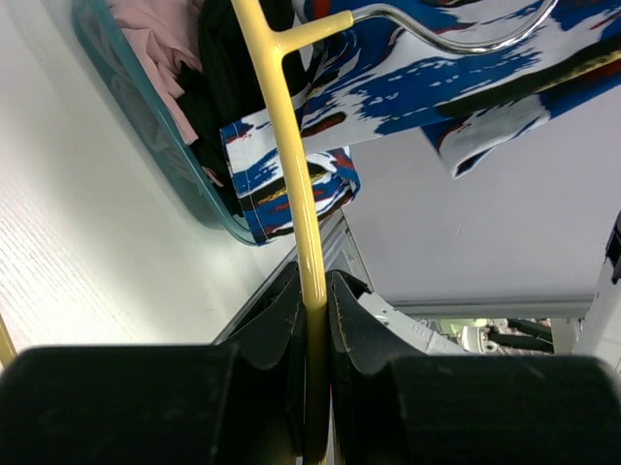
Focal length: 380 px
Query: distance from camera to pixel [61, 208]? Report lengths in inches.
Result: 14.0 in
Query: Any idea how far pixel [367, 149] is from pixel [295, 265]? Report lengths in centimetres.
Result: 25.8 cm
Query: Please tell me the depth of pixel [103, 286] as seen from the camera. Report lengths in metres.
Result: 0.379 m
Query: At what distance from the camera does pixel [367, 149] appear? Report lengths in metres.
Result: 0.712 m
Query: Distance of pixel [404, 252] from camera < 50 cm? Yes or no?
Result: no
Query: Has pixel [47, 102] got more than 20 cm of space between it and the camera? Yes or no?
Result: yes
